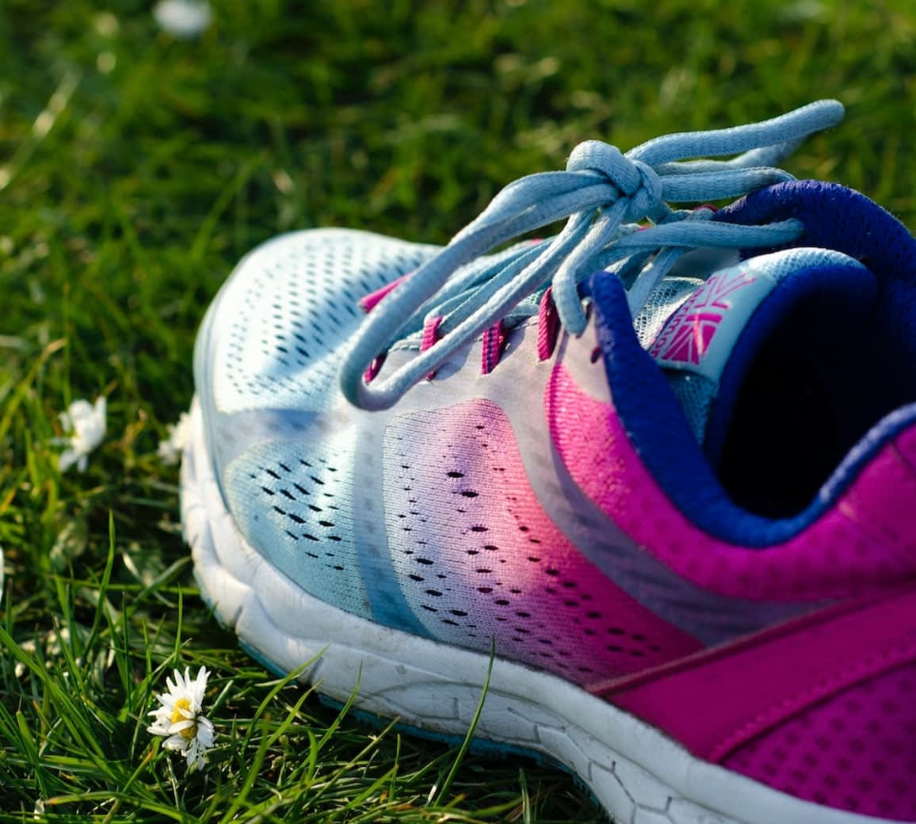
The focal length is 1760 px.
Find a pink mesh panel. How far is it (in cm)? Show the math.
Position in the image: (503, 554)
Edge pixels: (385, 433), (618, 672)
Apparent size = √((618 − 385)² + (672 − 433)²) = 334 px
Actual size ≈ 8.0 cm
Distance from the camera = focal length × actual size ÷ apparent size = 1760 × 8.0 ÷ 334 = 42.2 cm
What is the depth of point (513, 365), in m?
0.425
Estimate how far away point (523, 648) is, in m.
0.427
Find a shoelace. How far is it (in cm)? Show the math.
Position in the image: (582, 239)
Edge pixels: (345, 360), (843, 111)
Apparent size = √((843 − 345)² + (360 − 111)²) = 557 px
Actual size ≈ 13.7 cm
Distance from the camera = focal length × actual size ÷ apparent size = 1760 × 13.7 ÷ 557 = 43.3 cm
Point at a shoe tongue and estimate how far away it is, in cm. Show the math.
Position in the image: (745, 322)
Edge pixels: (664, 371), (860, 264)
Apparent size = √((860 − 664)² + (371 − 264)²) = 223 px
Actual size ≈ 5.1 cm
Distance from the camera = focal length × actual size ÷ apparent size = 1760 × 5.1 ÷ 223 = 40.3 cm
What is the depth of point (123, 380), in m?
0.577
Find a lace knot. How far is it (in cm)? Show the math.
Position in the image: (620, 176)
Edge pixels: (577, 146), (659, 204)
Apparent size = √((659 − 577)² + (204 − 146)²) = 100 px
Actual size ≈ 2.5 cm
Distance from the camera = focal length × actual size ÷ apparent size = 1760 × 2.5 ÷ 100 = 44.0 cm
